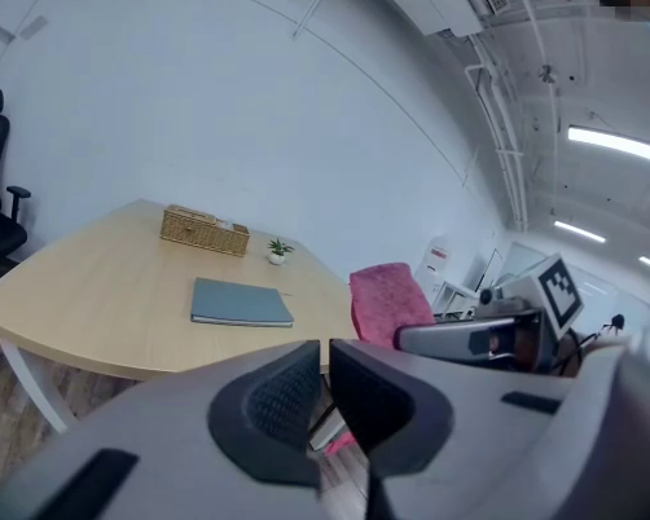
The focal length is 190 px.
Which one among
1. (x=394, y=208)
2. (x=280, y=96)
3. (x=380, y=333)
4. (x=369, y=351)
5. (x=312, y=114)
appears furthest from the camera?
(x=394, y=208)

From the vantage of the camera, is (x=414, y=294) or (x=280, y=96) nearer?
(x=414, y=294)

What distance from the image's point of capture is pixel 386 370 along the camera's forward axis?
0.254 ft

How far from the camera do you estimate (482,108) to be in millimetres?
1895

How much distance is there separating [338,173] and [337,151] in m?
0.164

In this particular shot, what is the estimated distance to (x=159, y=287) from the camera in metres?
0.345

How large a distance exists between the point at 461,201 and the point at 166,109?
3232 millimetres

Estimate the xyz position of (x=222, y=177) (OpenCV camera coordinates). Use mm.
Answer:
(-625, -491, 1027)

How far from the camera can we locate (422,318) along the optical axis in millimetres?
168

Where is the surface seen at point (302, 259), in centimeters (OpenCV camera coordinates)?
(-11.6, -0.2, 99.1)

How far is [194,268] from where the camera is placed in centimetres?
48.5

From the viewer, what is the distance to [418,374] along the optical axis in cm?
7.1

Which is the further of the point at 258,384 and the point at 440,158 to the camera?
the point at 440,158

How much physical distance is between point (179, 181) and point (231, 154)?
35.1 centimetres

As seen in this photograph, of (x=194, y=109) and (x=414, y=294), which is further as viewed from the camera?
(x=194, y=109)

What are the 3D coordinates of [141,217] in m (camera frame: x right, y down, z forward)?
(-0.750, -0.157, 0.603)

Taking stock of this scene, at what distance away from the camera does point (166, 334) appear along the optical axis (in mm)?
260

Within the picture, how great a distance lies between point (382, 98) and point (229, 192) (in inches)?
56.23

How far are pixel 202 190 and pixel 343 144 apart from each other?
1.033 m

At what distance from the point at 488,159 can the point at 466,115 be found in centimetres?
101.6

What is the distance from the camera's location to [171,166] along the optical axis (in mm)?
862

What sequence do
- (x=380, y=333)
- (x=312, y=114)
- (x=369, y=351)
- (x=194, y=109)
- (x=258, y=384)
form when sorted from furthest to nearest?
1. (x=312, y=114)
2. (x=194, y=109)
3. (x=380, y=333)
4. (x=369, y=351)
5. (x=258, y=384)

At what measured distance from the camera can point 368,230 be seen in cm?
170.0
